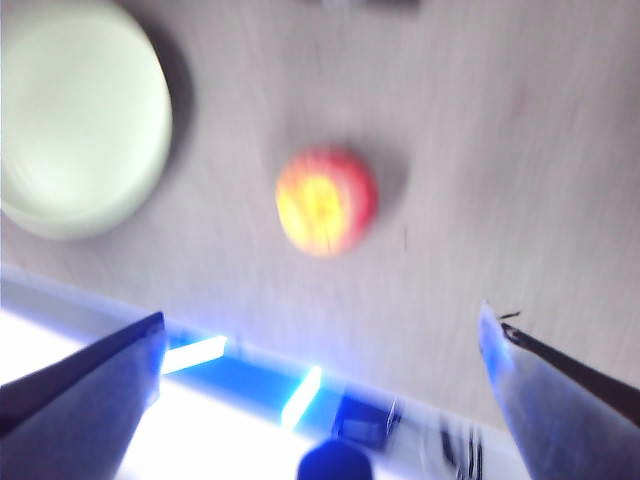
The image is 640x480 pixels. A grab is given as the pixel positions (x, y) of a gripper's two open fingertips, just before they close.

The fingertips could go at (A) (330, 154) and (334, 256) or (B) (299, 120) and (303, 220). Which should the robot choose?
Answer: A

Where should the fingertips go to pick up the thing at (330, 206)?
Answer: [[311, 259], [356, 150]]

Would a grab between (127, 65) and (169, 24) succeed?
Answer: Yes

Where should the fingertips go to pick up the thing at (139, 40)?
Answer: [[134, 57], [159, 30]]

